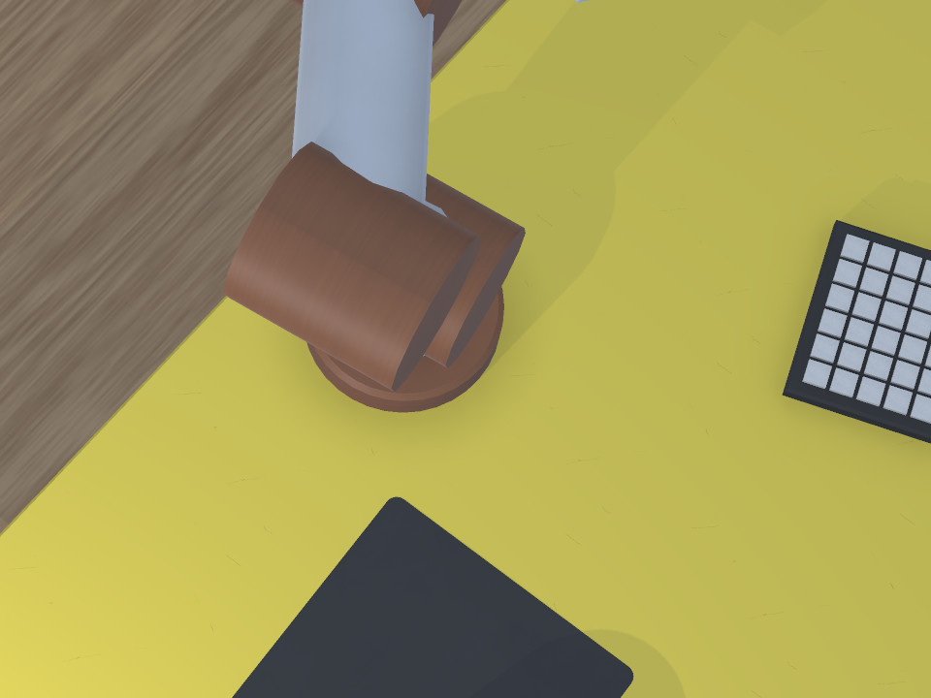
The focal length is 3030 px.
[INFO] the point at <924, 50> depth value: 2.14m
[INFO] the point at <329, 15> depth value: 1.78m
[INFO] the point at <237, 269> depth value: 1.70m
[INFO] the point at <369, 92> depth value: 1.75m
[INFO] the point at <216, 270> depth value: 2.87m
